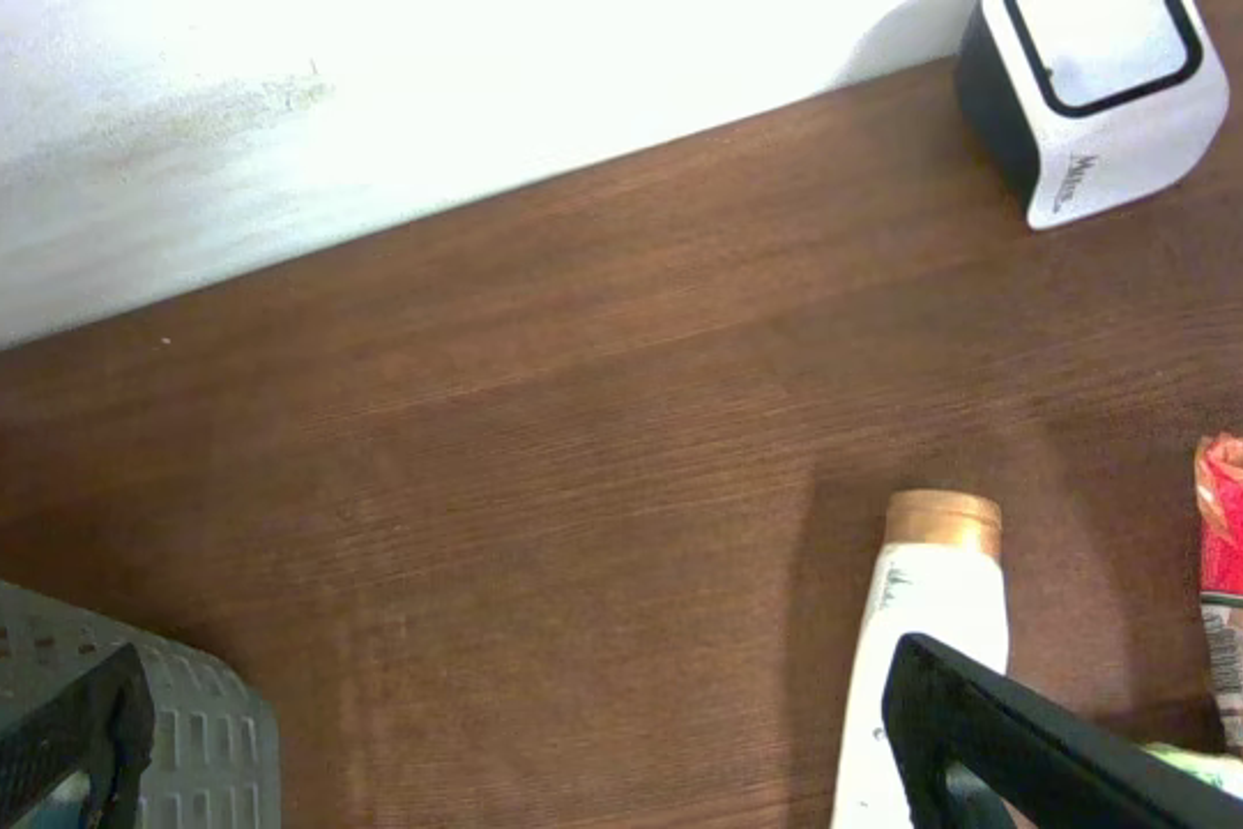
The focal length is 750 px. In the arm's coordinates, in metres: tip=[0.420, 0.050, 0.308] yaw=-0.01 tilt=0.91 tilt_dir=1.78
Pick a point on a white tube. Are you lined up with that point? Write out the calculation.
White tube: pixel (938, 595)
Spot straight below the gripper: (684, 733)
Gap right in the picture ~ 0.118 m
Gap up in the picture ~ 0.056 m
Picture right, in the arm's axes = (cos(yaw), sin(yaw)) = (cos(-0.01), sin(-0.01)) = (1.000, -0.010)
Picture up, in the arm's axes = (-sin(yaw), cos(yaw)) = (0.010, 1.000)
Move = gap right * picture right + gap up * picture up = 0.118 * (1.000, -0.010) + 0.056 * (0.010, 1.000) = (0.119, 0.055) m
Goal = tip + move = (0.420, 0.050) + (0.119, 0.055) = (0.539, 0.105) m
Length of the move = sqrt(0.119**2 + 0.055**2) = 0.131 m
Lined up (within 0.02 m)? 0.131 >= 0.02, so no
